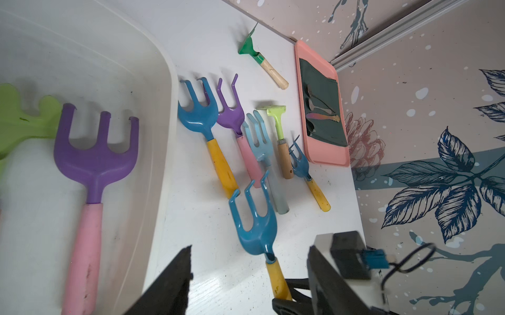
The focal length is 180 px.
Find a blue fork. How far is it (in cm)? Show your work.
Location: (262, 150)
Endpoints: (249, 113), (285, 213)
Apparent size = sqrt((285 - 249)**2 + (213 - 113)**2) = 106 px
Physical size ~ 21.4 cm
Depth = focal length * physical size / apparent size = 180 * 21.4 / 106 = 36.3 cm
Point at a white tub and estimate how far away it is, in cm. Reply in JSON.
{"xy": [76, 53], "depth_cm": 21.4}
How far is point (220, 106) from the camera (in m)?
0.343
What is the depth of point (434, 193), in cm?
56.4
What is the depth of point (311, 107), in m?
0.543
